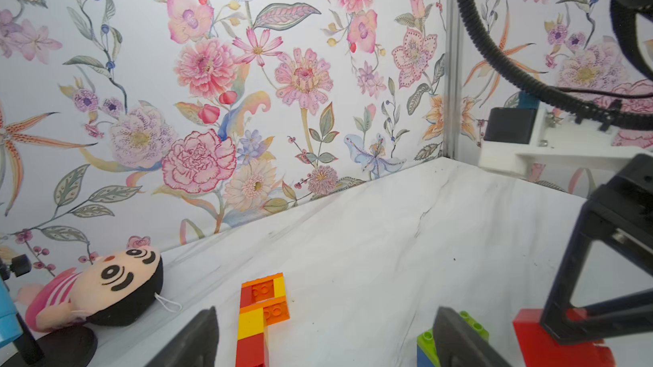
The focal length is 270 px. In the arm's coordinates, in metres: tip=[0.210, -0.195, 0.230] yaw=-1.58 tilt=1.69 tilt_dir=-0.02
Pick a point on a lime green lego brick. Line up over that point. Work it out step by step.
Lime green lego brick: at (425, 342)
Spot straight below the gripper: below the picture
Offset right in the picture ~ 0.079 m
Offset up in the picture ~ 0.124 m
Picture right, in the arm's axes = (cos(yaw), sin(yaw)) = (cos(-1.58), sin(-1.58)) = (-0.009, -1.000)
Picture up, in the arm's axes = (-sin(yaw), cos(yaw)) = (1.000, -0.009)
Move = offset right * picture right + offset up * picture up = 0.079 * (-0.009, -1.000) + 0.124 * (1.000, -0.009) = (0.123, -0.080) m
Target = tip + move = (0.210, -0.195) + (0.123, -0.080) = (0.333, -0.275) m
Length of the move = sqrt(0.123**2 + (-0.080)**2) = 0.147 m
Already lined up (within 0.02 m)? 0.147 >= 0.02, so no
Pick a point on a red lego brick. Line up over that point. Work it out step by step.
Red lego brick: at (583, 364)
Spot straight below the gripper: below the picture
Offset right in the picture ~ 0.138 m
Offset up in the picture ~ 0.037 m
Picture right, in the arm's axes = (cos(yaw), sin(yaw)) = (cos(-1.58), sin(-1.58)) = (-0.009, -1.000)
Picture up, in the arm's axes = (-sin(yaw), cos(yaw)) = (1.000, -0.009)
Move = offset right * picture right + offset up * picture up = 0.138 * (-0.009, -1.000) + 0.037 * (1.000, -0.009) = (0.036, -0.138) m
Target = tip + move = (0.210, -0.195) + (0.036, -0.138) = (0.246, -0.333) m
Length of the move = sqrt(0.036**2 + (-0.138)**2) = 0.143 m
Already lined up (within 0.02 m)? 0.143 >= 0.02, so no
